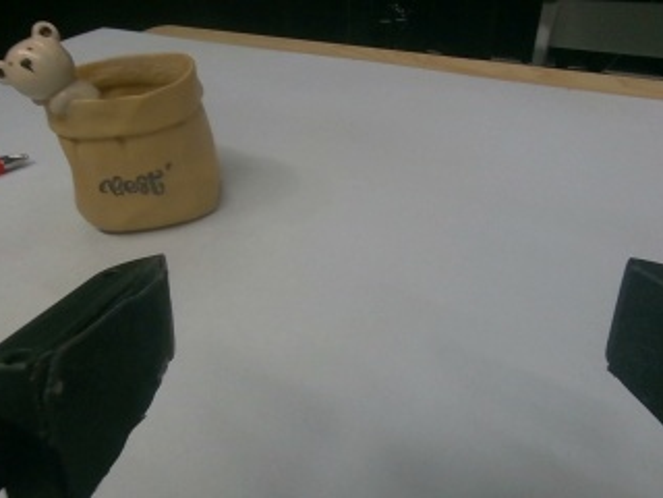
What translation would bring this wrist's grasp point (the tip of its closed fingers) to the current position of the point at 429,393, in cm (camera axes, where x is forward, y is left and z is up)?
(5.5, -2.5, -4.7)

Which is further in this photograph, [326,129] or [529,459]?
[326,129]

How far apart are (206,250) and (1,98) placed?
356mm

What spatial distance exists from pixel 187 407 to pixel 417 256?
12.4 centimetres

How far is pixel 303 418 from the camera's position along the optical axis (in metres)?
0.164

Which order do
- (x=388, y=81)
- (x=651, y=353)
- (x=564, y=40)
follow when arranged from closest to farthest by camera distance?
(x=651, y=353) → (x=388, y=81) → (x=564, y=40)

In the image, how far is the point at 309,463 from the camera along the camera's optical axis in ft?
0.496

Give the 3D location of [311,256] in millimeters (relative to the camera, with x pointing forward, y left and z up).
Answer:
(231, 10, -4)

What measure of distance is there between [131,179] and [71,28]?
2.078ft

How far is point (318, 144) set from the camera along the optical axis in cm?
32.0

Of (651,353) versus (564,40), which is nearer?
(651,353)

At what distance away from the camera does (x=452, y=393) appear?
0.166m

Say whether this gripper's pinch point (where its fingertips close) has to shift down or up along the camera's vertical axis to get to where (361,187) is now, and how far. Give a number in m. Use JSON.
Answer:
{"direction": "up", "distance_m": 0.044}

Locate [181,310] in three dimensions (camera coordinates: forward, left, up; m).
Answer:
(0.209, 0.069, -0.028)

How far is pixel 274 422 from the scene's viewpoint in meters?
0.164

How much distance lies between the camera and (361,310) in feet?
0.658

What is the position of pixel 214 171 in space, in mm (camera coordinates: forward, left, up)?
(259, 67, 44)

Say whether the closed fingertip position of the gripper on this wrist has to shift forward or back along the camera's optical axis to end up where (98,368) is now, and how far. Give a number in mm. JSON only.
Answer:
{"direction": "back", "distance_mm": 47}

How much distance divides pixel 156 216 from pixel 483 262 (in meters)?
0.174

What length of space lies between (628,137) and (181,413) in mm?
313

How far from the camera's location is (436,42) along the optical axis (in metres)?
1.772

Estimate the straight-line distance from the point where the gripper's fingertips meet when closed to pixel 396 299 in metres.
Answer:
0.094

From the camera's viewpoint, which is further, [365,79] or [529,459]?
[365,79]

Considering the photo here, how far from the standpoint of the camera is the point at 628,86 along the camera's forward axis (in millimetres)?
399

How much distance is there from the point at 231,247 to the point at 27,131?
10.23 inches

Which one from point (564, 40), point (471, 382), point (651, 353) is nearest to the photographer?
point (651, 353)

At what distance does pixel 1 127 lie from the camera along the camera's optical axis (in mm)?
390
